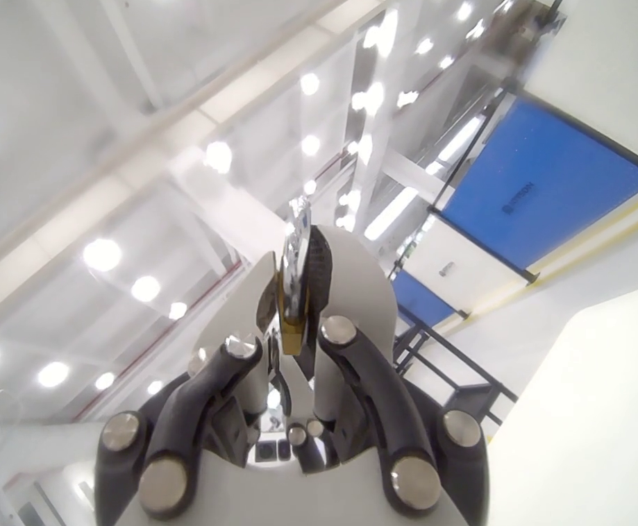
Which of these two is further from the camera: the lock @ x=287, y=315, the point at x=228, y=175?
The point at x=228, y=175
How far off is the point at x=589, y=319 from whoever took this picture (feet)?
1.8 feet
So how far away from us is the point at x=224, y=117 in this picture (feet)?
10.3 feet
